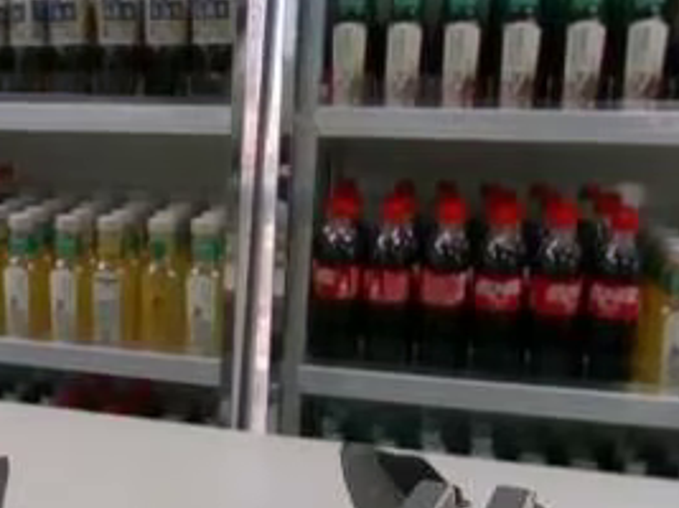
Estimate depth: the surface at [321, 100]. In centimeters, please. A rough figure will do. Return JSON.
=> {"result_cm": 116}
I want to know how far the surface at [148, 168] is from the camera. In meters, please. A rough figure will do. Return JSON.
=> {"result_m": 1.49}
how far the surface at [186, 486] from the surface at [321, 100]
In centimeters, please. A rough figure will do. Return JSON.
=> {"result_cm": 68}
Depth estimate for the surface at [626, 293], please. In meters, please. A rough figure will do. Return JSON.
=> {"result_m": 1.16}
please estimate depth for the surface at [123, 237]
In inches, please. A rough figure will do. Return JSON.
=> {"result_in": 48}
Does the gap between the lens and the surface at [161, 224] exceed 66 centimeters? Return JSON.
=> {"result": true}
